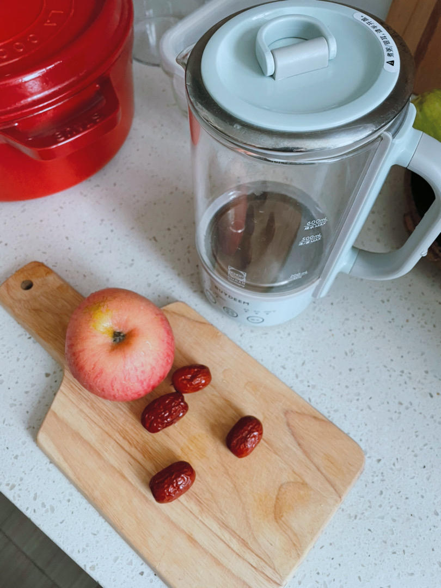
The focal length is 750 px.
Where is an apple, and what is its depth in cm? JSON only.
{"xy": [118, 344], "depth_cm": 50.1}
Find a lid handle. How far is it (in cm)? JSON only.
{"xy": [296, 51], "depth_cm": 40.1}
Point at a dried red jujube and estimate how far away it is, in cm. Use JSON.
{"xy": [172, 482], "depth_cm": 48.3}
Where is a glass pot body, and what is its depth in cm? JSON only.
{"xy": [269, 212], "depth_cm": 52.8}
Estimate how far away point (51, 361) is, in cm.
55.2
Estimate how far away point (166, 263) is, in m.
0.604
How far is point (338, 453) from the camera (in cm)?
51.0
